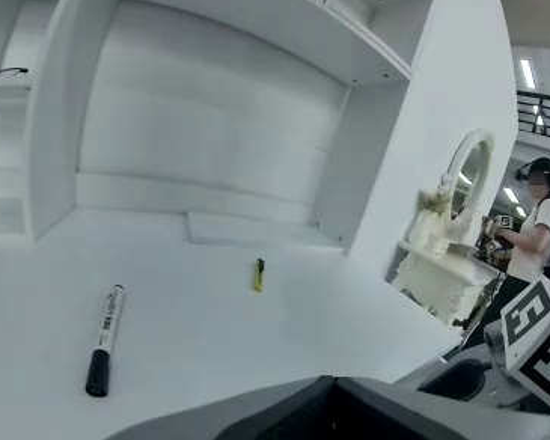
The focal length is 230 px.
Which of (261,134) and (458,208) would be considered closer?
(261,134)

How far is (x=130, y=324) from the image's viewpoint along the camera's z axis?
0.221m

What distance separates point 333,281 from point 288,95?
1.777 ft

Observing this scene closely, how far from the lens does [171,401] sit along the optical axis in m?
0.148

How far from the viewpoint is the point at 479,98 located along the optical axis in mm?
1004

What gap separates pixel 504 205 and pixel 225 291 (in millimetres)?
7099

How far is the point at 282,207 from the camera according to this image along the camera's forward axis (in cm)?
74.3

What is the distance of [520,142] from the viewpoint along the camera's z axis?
2362 mm

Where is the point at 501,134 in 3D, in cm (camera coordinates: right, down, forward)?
(170.6, -79.3, 125.3)

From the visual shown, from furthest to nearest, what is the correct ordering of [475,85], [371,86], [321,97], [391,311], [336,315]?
[475,85] > [321,97] > [371,86] > [391,311] > [336,315]

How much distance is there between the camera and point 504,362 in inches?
4.39

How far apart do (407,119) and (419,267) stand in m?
0.714

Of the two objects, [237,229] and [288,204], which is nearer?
[237,229]

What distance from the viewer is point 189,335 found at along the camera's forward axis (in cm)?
22.7

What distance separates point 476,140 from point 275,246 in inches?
56.07

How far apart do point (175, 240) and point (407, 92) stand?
64.6cm

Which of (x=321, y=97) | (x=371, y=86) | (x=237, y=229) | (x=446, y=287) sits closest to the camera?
(x=237, y=229)

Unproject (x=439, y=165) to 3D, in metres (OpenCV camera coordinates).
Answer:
(0.855, -0.337, 1.032)

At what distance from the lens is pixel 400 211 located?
101.7 centimetres

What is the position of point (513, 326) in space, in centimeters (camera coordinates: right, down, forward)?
(20.4, 8.5, 11.5)

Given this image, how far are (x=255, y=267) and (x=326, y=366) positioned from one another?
0.239 m

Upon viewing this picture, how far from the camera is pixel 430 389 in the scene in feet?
0.578

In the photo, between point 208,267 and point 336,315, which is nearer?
point 336,315
